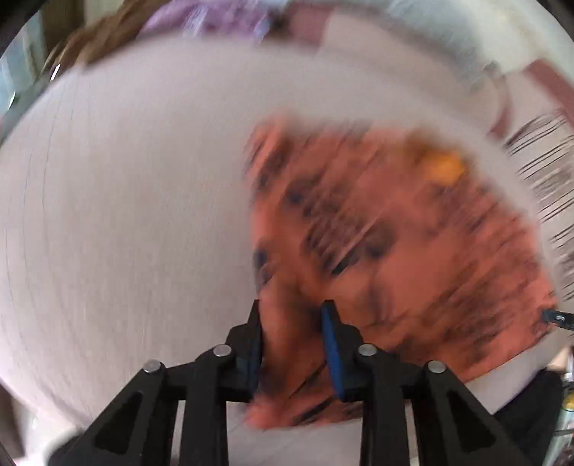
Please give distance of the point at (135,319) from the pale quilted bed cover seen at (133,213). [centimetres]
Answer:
8.3 cm
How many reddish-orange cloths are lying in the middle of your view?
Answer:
There is one reddish-orange cloth.
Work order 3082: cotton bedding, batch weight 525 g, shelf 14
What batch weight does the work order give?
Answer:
525 g
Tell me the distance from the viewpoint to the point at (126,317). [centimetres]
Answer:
12.3 cm
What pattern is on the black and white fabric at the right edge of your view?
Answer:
Dark and light stripes.
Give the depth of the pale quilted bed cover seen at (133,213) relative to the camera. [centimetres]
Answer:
15.7 cm
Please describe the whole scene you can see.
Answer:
A crumpled reddish-orange cloth with dark markings lies on a broad, pale surface that looks like a bed. Dark gripper fingers reach in from the bottom edge, and other fabrics are bunched up along the far edge. The picture is rather blurry.
